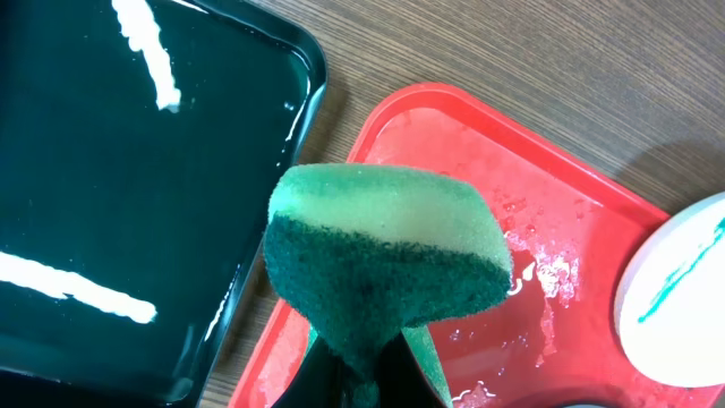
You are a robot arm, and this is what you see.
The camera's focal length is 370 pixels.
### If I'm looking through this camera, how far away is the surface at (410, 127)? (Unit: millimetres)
243mm.

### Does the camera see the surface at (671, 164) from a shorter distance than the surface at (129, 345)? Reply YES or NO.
NO.

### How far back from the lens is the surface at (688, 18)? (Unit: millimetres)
265mm.

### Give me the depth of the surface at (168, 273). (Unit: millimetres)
238mm.

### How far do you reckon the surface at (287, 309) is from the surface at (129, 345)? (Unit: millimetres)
107mm.

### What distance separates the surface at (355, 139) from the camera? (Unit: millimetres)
242mm.

